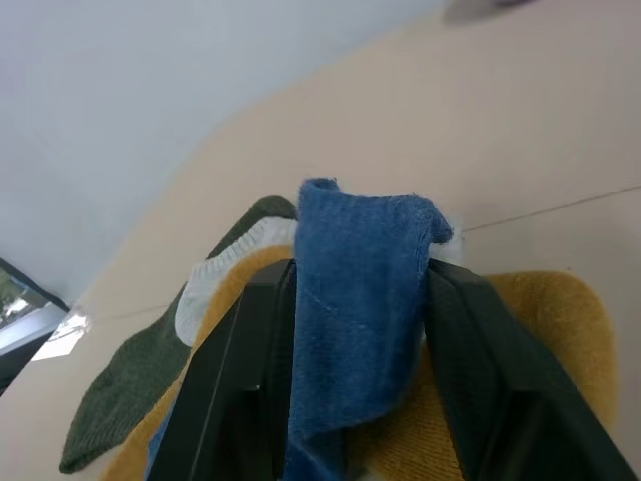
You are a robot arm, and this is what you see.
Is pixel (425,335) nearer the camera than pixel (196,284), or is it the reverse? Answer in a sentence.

The closer one is pixel (425,335).

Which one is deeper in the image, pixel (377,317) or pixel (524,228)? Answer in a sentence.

Pixel (524,228) is further away.

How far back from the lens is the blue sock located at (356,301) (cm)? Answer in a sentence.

Its depth is about 9.5 centimeters.

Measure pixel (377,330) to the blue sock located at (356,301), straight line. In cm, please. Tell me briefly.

Roughly 0.8 centimeters.

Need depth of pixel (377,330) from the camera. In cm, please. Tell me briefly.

9.2 centimeters or so.

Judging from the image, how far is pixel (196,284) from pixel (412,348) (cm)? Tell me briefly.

Roughly 14.2 centimeters.

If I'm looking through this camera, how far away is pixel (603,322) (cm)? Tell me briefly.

8.7 centimeters.

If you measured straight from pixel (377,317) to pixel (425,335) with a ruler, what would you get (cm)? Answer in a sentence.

It's about 1.2 centimeters.

